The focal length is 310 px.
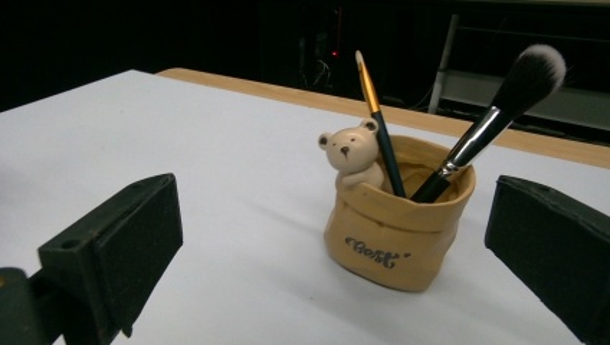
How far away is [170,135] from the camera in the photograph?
1.275 feet

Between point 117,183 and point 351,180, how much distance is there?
25.3cm

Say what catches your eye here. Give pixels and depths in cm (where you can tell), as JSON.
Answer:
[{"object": "thin brush", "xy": [376, 114]}, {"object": "little bear", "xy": [348, 157], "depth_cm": 16.3}, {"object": "makeup brush", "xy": [491, 118], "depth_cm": 16.7}]

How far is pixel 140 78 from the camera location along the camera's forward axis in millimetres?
568

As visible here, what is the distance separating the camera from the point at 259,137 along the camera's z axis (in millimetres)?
378

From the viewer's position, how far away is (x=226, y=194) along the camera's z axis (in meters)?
0.29

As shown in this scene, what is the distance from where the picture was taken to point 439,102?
5.276 ft

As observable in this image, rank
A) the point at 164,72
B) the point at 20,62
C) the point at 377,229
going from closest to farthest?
the point at 377,229 < the point at 164,72 < the point at 20,62

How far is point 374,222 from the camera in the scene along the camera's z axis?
0.570 ft

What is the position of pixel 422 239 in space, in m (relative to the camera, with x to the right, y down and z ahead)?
(0.064, 0.036, 0.169)

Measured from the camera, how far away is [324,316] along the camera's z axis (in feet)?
0.62

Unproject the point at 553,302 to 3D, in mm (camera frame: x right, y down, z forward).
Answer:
(57, 30, 71)

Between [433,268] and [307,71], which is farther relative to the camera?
[307,71]

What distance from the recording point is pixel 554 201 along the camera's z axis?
72 mm

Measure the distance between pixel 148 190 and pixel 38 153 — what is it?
393 millimetres

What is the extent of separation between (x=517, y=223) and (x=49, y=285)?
104mm

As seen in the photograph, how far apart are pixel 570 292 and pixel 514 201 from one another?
2.3 cm

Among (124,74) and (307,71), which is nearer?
(124,74)
